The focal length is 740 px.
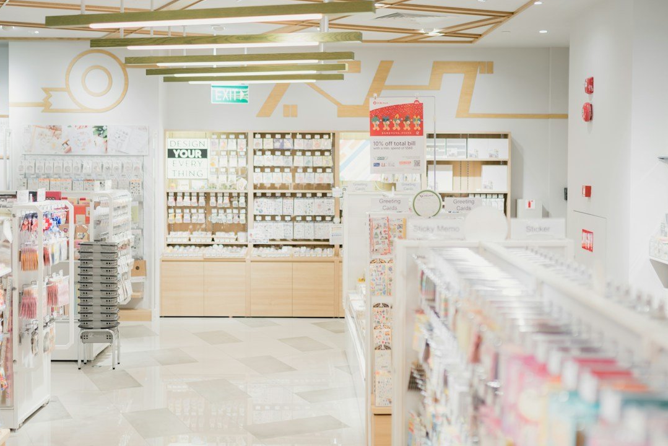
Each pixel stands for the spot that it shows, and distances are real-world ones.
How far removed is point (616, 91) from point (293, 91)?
15.7 ft

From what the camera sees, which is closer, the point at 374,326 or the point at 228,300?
the point at 374,326

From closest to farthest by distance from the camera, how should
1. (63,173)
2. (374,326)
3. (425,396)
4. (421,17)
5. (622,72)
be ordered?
(425,396)
(374,326)
(622,72)
(421,17)
(63,173)

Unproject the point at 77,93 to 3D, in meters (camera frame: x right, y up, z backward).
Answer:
(-3.41, 1.73, -9.89)

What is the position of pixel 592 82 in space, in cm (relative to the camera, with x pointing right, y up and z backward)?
(257, 140, -728)

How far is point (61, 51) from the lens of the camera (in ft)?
32.2

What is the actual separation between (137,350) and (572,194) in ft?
16.4

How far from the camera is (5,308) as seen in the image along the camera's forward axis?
5.63m

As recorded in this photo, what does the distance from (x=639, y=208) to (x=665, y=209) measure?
0.78ft

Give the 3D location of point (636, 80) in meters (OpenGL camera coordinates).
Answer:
(2.62, 1.23, -6.34)

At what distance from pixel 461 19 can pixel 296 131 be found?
9.73 ft

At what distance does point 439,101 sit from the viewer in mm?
10241

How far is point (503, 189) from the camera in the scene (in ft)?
33.7

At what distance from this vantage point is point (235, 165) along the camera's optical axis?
406 inches

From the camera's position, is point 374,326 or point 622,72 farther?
point 622,72

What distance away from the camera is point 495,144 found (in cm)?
1024

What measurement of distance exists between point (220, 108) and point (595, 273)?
8599 mm

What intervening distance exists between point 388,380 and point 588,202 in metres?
3.45

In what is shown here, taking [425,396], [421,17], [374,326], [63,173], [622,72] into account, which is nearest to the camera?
[425,396]

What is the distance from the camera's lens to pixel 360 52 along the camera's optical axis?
10325mm

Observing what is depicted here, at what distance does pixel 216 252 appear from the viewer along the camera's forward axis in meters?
10.2

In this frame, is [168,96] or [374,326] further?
[168,96]

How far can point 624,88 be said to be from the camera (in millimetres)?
6500
